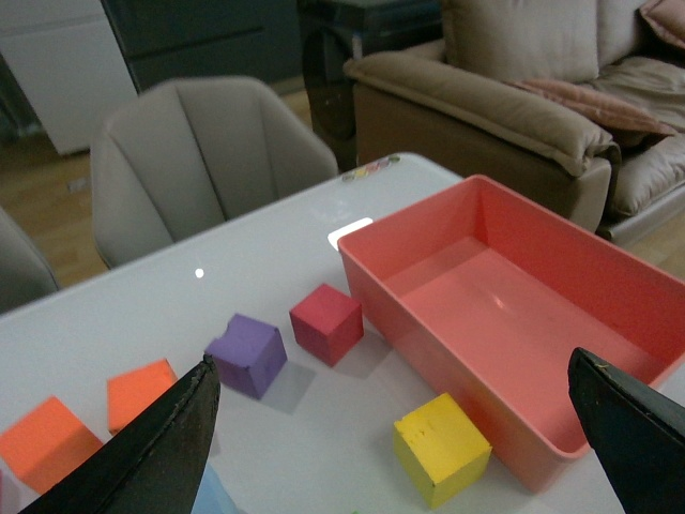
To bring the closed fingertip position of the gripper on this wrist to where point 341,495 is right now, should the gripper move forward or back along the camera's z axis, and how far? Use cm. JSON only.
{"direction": "forward", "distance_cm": 29.2}

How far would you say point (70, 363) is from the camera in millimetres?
526

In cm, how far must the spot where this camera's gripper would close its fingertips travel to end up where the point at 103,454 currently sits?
5.9

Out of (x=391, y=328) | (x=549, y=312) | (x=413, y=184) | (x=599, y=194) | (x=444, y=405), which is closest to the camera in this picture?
(x=444, y=405)

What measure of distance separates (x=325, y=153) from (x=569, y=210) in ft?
2.164

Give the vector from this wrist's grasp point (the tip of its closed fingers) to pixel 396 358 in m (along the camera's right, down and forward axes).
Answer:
(0.055, 0.090, 0.402)

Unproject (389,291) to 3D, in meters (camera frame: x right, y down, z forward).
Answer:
(0.048, 0.029, 0.442)

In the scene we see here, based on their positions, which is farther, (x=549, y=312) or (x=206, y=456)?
(x=549, y=312)

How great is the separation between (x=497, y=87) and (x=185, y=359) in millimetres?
1128

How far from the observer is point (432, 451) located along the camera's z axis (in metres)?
0.358

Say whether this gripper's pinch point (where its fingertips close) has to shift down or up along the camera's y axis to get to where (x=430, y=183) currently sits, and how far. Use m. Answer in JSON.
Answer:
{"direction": "up", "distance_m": 0.170}

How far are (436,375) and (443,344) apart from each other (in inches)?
2.56

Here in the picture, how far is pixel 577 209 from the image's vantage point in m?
1.103

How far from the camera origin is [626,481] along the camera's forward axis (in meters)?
0.083

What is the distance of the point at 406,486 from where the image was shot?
1.299 feet

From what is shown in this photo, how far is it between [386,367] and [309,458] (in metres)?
0.133

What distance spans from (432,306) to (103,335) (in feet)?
1.430

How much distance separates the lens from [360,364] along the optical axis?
0.500 m

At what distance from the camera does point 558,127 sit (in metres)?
1.056

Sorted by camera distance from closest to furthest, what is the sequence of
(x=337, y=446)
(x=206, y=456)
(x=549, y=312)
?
(x=206, y=456) → (x=337, y=446) → (x=549, y=312)

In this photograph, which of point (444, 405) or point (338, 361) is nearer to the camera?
point (444, 405)

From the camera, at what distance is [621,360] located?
18.84 inches

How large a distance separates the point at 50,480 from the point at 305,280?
359 millimetres

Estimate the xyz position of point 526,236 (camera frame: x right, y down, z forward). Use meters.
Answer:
(0.245, -0.037, 0.570)

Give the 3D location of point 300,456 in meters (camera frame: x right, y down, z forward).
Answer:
(-0.042, 0.192, 0.424)

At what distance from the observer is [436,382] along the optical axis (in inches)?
17.60

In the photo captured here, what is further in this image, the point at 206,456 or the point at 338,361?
the point at 338,361
